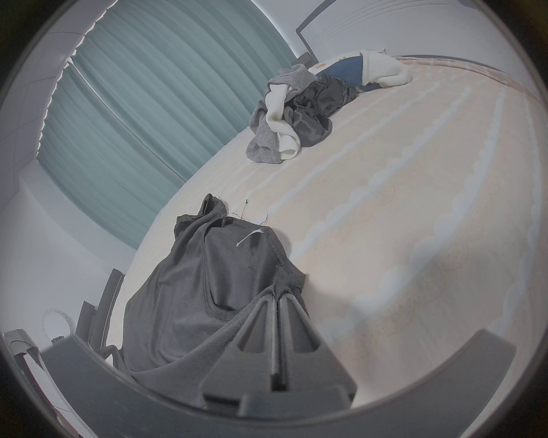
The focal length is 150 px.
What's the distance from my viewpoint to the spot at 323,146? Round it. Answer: 22 cm.
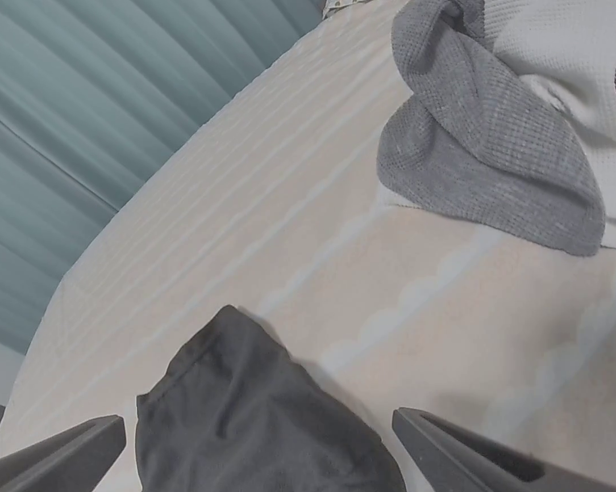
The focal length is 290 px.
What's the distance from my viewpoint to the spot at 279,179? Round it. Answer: 34 cm.
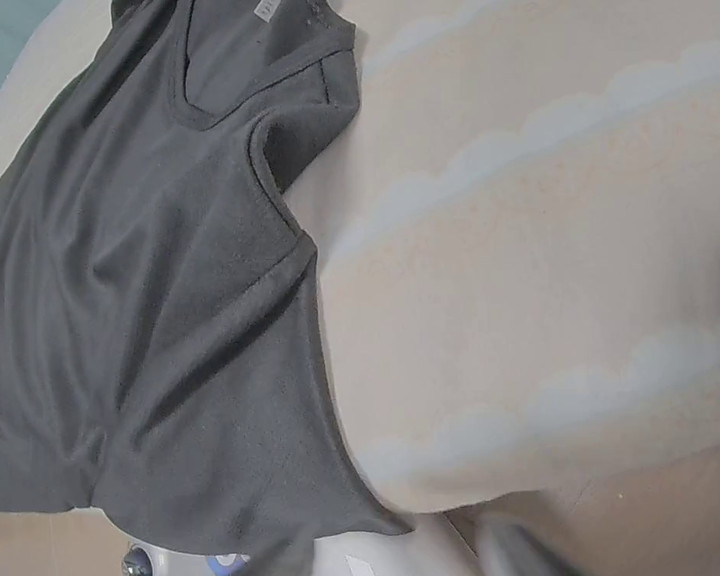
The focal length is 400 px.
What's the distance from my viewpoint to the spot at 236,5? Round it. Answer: 21 cm.
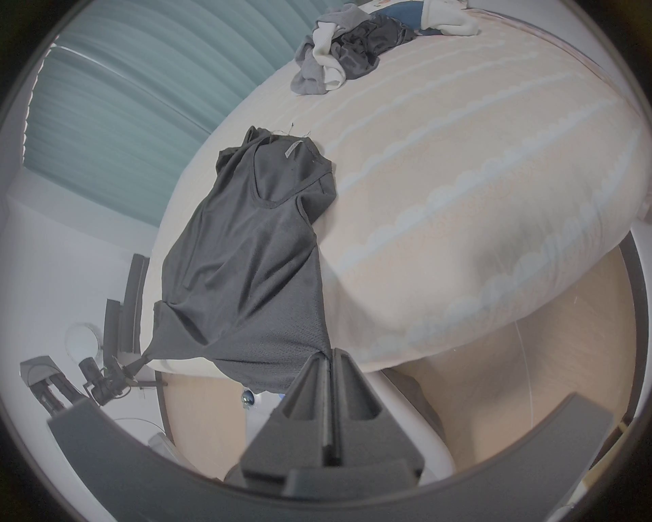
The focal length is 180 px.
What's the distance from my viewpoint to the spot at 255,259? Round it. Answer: 18 cm.
